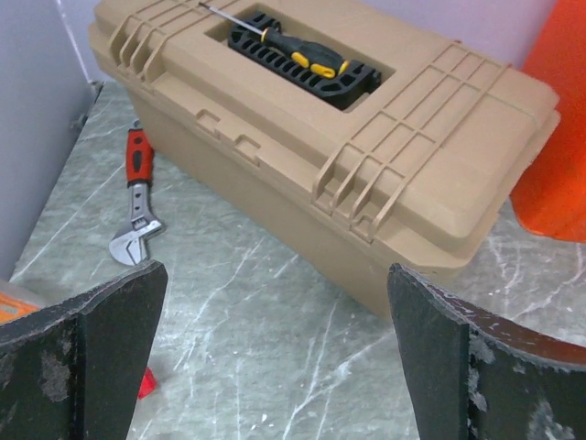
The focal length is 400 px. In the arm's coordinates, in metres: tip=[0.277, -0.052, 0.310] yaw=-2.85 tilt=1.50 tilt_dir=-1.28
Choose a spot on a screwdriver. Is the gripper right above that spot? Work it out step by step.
Screwdriver: at (310, 54)
Where the gripper would land: (265, 412)
Error right in the picture ≈ 0.025 m
Error up in the picture ≈ 0.260 m
Picture right, in the arm's axes = (cos(yaw), sin(yaw)) = (cos(-2.85), sin(-2.85)) = (-0.958, -0.287)
Picture up, in the arm's axes = (-sin(yaw), cos(yaw)) = (0.287, -0.958)
Move = error right * picture right + error up * picture up = 0.025 * (-0.958, -0.287) + 0.260 * (0.287, -0.958) = (0.051, -0.256) m
New position = tip + move = (0.277, -0.052) + (0.051, -0.256) = (0.328, -0.308) m
Length of the move = sqrt(0.051^2 + (-0.256)^2) = 0.261 m
Lined up (within 0.02 m)? 0.261 >= 0.02, so no
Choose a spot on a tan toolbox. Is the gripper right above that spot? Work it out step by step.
Tan toolbox: at (374, 182)
Where the gripper would land: (265, 412)
Error right in the picture ≈ 0.071 m
Error up in the picture ≈ 0.118 m
Picture right, in the arm's axes = (cos(yaw), sin(yaw)) = (cos(-2.85), sin(-2.85)) = (-0.958, -0.287)
Picture up, in the arm's axes = (-sin(yaw), cos(yaw)) = (0.287, -0.958)
Move = error right * picture right + error up * picture up = 0.071 * (-0.958, -0.287) + 0.118 * (0.287, -0.958) = (-0.034, -0.133) m
New position = tip + move = (0.277, -0.052) + (-0.034, -0.133) = (0.243, -0.185) m
Length of the move = sqrt((-0.034)^2 + (-0.133)^2) = 0.137 m
Lined up (within 0.02 m)? 0.137 >= 0.02, so no
